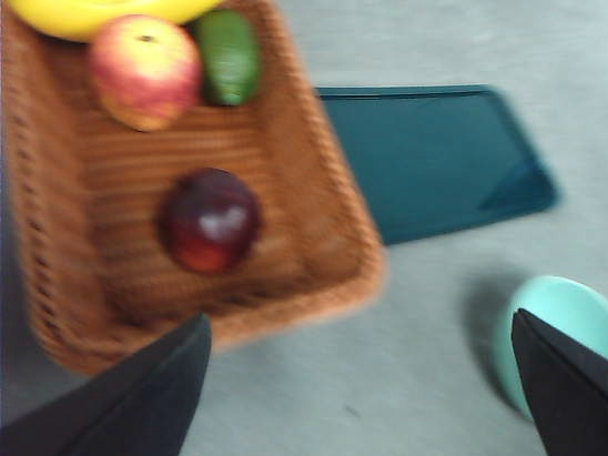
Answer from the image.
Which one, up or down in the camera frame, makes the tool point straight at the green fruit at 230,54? up
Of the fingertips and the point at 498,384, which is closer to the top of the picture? the fingertips
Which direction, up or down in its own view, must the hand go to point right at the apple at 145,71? up
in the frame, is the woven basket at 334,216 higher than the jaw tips yes
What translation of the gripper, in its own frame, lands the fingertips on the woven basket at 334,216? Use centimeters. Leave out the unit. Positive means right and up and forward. -2.1, -6.0, 22.1
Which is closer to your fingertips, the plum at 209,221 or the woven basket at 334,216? plum
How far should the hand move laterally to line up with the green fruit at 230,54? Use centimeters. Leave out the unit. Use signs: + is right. -9.9
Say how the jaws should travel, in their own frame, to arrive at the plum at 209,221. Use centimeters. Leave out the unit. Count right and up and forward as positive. -9.0, -4.0, 16.4
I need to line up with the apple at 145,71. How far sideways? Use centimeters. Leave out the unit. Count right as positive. -13.8
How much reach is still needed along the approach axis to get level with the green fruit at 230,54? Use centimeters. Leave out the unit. 28.0
